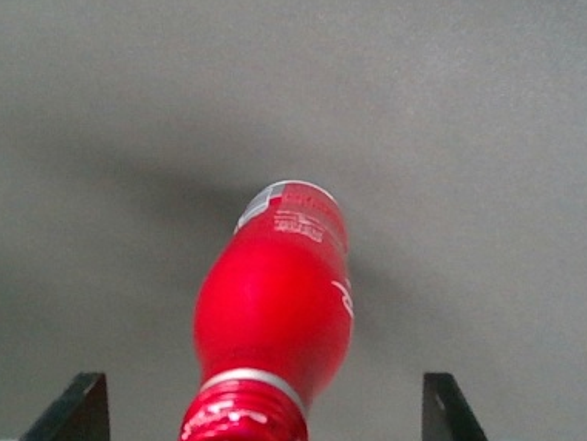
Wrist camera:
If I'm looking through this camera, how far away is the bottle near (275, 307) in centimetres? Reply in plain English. 16 cm.
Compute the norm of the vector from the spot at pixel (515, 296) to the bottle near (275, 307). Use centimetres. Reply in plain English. Just about 18 cm.
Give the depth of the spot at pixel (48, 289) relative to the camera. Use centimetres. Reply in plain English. Roughly 31 cm.
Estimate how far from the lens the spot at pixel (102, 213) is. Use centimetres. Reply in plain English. Estimated at 29 cm.
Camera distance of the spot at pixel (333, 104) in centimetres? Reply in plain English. Roughly 28 cm from the viewpoint.
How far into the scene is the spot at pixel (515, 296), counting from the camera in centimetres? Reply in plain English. Close to 29 cm.
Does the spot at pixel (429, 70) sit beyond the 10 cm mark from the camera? Yep
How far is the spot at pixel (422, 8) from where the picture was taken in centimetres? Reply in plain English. Around 26 cm.
